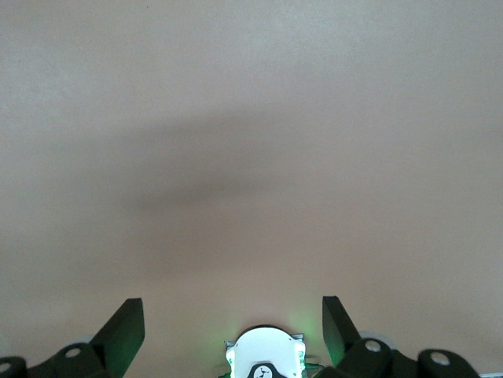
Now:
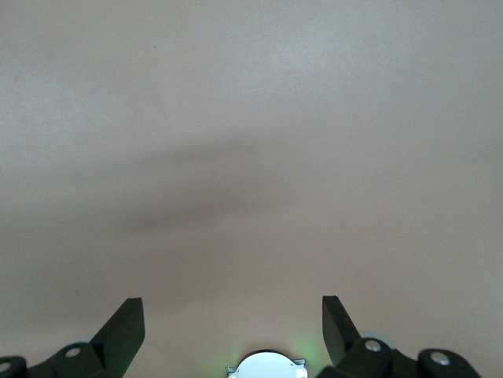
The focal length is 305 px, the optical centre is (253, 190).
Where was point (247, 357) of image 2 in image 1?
[246, 332]
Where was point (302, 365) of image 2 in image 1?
[300, 339]
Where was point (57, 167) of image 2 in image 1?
[47, 139]
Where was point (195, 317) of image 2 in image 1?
[194, 293]
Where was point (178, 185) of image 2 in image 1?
[175, 159]
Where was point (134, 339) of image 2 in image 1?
on the gripper
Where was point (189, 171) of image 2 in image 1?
[186, 144]
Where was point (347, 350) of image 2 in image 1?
on the gripper
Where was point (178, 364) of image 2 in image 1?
[177, 337]
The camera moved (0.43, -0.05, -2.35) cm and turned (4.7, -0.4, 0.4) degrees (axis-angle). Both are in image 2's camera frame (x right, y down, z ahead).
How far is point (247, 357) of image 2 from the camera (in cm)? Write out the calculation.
Match in image 1: (246, 332)
Lens distortion: small
Corrected for the turn = (246, 332) rotated by (-4.7, 0.4, -0.4) degrees = (249, 364)
Disparity in y = 364 - 357 = 7 px, too small to triangulate
Depth ≈ 69.7 cm
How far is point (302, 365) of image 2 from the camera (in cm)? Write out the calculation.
Match in image 1: (300, 339)
Lens distortion: small
Corrected for the turn = (300, 339) rotated by (-4.7, 0.4, -0.4) degrees = (306, 371)
Disparity in y = 371 - 365 = 6 px, too small to triangulate
Depth ≈ 70.7 cm
